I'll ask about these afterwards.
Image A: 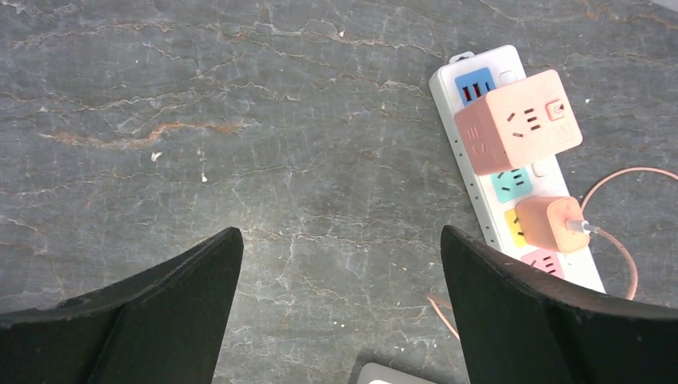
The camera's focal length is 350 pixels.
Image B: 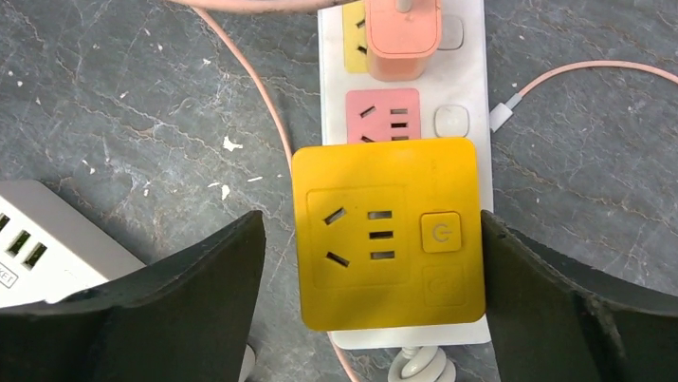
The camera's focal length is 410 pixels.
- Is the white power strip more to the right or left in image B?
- Left
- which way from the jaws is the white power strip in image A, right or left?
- Right
